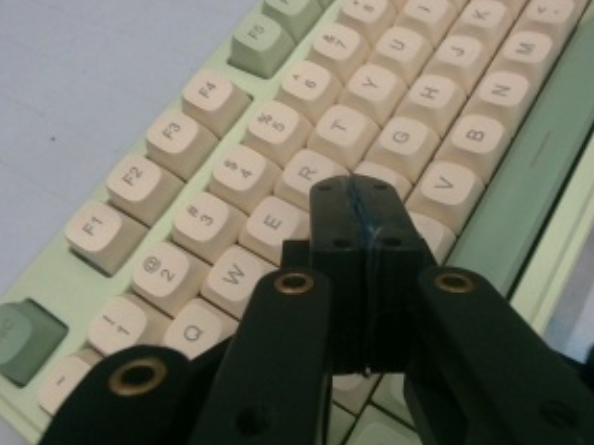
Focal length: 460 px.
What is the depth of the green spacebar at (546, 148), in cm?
12.8
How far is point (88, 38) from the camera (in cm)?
24.1
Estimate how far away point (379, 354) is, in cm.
9.0
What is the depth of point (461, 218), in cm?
12.5
